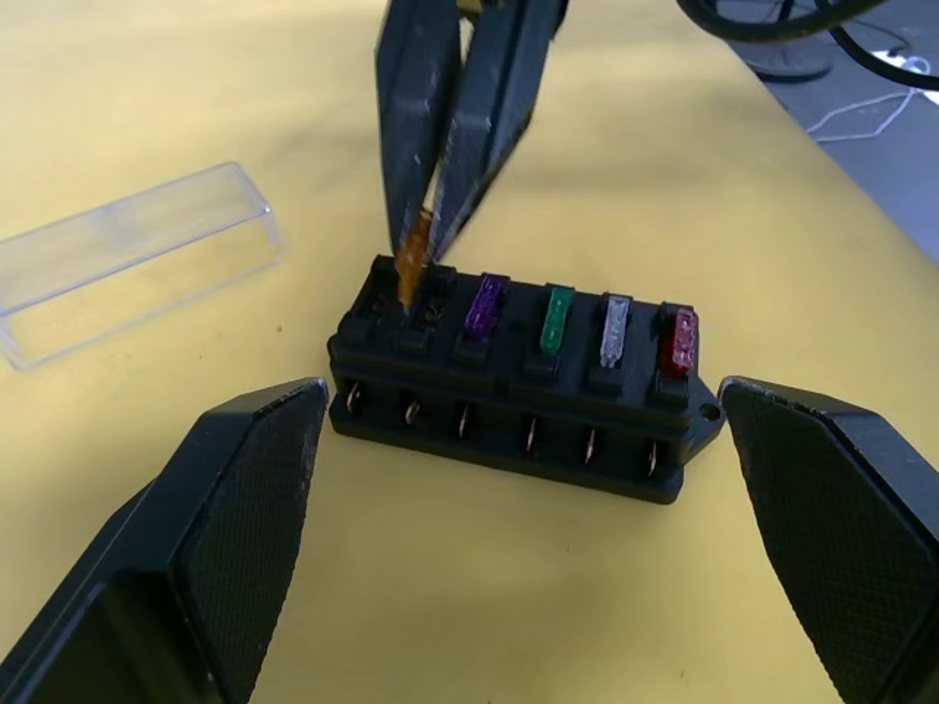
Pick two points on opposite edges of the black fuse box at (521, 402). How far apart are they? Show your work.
Real span ≈ 5.1 cm
Edges: (508, 469), (545, 287)
Apparent span = √((545 - 508)² + (469 - 287)²) = 186 px
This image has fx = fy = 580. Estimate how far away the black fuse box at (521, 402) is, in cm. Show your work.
Depth = focal length · real span / apparent span = 580 · 5.1 / 186 = 15.9 cm
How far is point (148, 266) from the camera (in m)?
0.201
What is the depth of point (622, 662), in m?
0.125
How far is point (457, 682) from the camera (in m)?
0.123
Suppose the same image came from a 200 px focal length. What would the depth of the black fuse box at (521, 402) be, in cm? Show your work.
Depth = focal length · real span / apparent span = 200 · 5.1 / 186 = 5.5 cm
